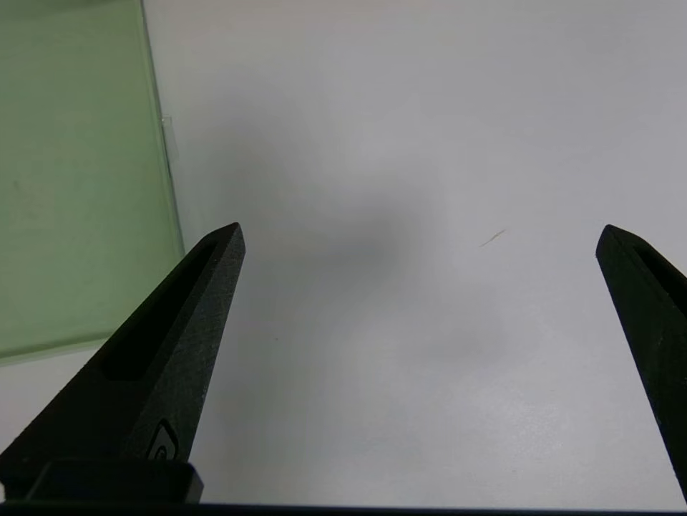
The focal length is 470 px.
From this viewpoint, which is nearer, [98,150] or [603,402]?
[603,402]

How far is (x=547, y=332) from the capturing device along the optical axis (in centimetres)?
28.1

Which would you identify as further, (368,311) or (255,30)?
(255,30)

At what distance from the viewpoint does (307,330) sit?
0.299m

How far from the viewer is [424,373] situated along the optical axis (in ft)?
0.946

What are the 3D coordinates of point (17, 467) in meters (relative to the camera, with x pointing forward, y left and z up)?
(0.061, 0.041, -0.027)

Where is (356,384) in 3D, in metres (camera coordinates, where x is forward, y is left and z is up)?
(0.293, -0.008, -0.080)

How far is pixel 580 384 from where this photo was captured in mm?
277

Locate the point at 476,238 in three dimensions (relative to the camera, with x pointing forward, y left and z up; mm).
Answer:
(291, -85, 13)

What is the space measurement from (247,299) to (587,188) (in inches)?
9.02

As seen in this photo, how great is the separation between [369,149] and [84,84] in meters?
0.199

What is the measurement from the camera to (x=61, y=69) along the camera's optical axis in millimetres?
328

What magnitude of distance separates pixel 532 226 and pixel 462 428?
0.442 feet

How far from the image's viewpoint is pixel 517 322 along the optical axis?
0.284 meters

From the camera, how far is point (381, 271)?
0.296 m

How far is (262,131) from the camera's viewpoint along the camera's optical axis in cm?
31.2

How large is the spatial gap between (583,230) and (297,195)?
0.185 meters

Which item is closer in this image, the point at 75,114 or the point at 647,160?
the point at 647,160

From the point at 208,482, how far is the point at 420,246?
0.201 metres

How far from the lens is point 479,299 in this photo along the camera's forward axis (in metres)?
0.288

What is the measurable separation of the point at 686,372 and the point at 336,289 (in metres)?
0.230
